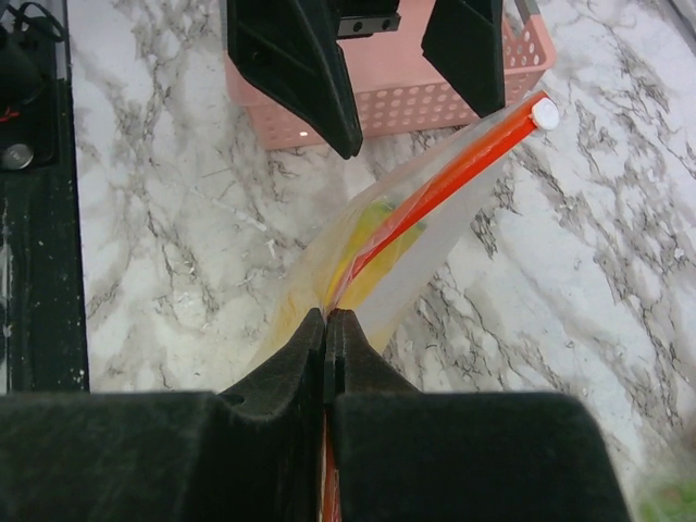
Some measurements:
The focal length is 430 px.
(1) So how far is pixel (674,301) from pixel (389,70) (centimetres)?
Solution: Roughly 37.2 cm.
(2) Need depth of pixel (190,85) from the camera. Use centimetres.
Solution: It's roughly 46.8 cm from the lens.
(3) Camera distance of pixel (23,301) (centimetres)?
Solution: Its depth is about 38.3 cm.
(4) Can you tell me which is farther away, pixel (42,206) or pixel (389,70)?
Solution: Probably pixel (389,70).
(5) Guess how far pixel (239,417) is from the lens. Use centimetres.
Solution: Somewhere near 3.8 cm.
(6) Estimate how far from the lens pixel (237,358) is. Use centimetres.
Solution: About 37.2 cm.
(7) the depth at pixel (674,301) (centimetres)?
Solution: About 39.6 cm from the camera.
